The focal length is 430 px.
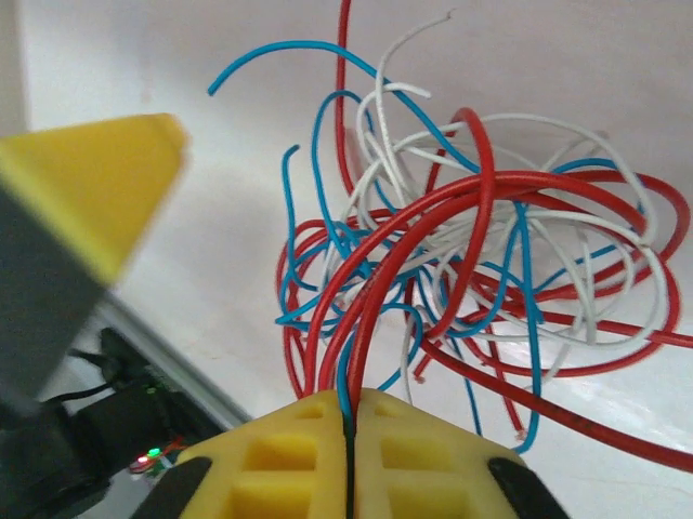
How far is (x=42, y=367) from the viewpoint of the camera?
0.291 feet

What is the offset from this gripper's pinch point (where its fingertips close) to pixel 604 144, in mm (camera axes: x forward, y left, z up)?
(41, -82, 70)

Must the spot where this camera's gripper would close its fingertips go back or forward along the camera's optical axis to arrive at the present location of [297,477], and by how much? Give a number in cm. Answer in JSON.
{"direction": "back", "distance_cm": 3.4}

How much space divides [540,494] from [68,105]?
1.458 feet

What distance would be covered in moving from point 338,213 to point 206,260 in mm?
126

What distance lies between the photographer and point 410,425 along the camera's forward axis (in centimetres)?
7.4

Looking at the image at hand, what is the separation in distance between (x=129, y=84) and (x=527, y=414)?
0.335 meters

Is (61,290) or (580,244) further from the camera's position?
(580,244)

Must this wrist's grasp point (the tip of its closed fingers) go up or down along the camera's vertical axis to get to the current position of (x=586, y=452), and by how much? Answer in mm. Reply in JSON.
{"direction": "down", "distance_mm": 50}

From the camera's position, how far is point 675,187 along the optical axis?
14.5 centimetres

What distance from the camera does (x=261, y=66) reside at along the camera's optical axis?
236 millimetres

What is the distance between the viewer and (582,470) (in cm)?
18.6

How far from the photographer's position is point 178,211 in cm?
31.4

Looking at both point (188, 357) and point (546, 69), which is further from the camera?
point (188, 357)

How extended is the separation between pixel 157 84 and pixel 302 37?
0.132m

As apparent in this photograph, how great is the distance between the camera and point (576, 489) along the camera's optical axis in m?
0.190

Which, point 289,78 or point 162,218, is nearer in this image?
point 289,78

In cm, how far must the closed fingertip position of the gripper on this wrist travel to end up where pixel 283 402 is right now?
21.7

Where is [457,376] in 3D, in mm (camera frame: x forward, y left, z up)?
(211, -56, -58)

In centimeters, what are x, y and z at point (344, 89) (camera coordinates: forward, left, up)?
(20.8, 0.0, 8.4)

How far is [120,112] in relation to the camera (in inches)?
12.85

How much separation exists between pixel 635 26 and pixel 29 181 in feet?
0.587

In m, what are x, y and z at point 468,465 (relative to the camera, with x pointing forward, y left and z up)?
(0.062, -0.018, -0.030)

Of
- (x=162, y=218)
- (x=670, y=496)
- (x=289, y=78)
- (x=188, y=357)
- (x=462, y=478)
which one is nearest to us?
(x=462, y=478)

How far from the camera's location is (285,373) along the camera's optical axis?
0.941 feet

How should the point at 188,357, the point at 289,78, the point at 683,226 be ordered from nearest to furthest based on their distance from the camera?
1. the point at 683,226
2. the point at 289,78
3. the point at 188,357

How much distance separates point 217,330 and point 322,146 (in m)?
0.171
